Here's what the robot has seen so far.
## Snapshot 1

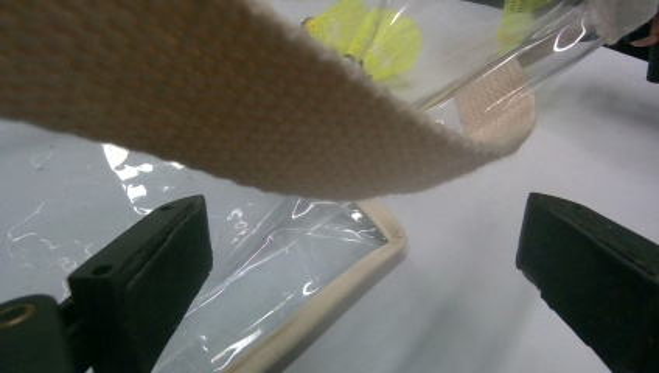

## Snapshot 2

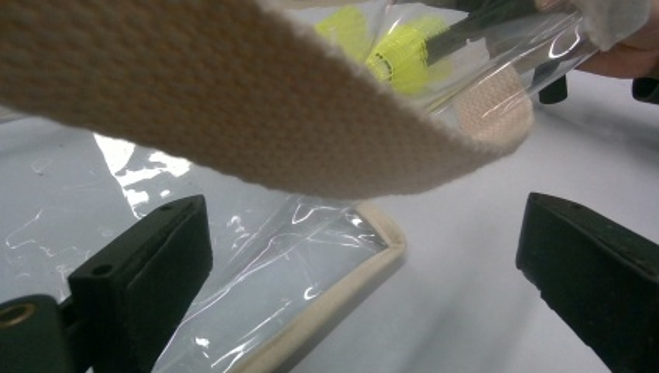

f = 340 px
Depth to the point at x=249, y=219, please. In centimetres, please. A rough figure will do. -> 19 cm
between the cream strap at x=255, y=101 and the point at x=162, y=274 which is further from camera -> The point at x=162, y=274
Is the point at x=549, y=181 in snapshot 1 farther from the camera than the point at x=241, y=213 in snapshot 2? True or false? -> True
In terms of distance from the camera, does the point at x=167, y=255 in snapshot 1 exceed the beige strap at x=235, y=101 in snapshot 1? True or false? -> True
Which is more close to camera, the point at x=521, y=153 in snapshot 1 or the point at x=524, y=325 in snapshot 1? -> The point at x=524, y=325 in snapshot 1
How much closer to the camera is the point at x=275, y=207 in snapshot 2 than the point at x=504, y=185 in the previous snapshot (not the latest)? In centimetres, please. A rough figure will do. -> 4 cm
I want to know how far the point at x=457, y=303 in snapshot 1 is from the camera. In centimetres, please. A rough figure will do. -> 17 cm
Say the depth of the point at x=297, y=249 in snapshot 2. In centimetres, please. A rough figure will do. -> 17 cm
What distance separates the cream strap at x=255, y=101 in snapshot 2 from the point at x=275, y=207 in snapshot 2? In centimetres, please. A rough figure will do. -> 15 cm
